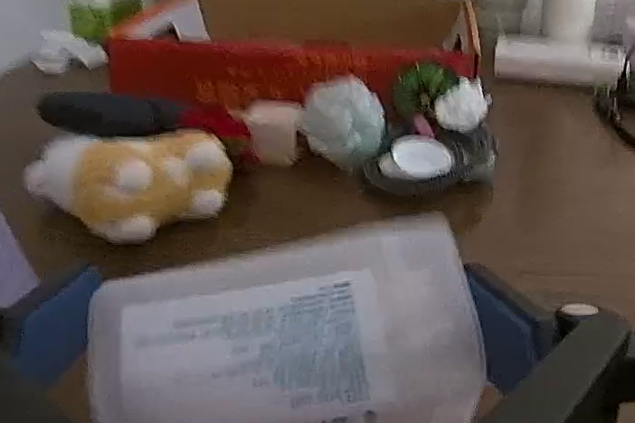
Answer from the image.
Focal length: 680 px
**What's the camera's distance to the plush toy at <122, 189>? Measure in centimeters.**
about 37.7 centimeters

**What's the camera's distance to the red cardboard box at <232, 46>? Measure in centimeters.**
about 56.6 centimeters

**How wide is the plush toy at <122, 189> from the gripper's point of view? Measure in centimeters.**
about 6.2 centimeters

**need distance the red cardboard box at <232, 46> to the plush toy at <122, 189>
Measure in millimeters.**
about 220 millimeters

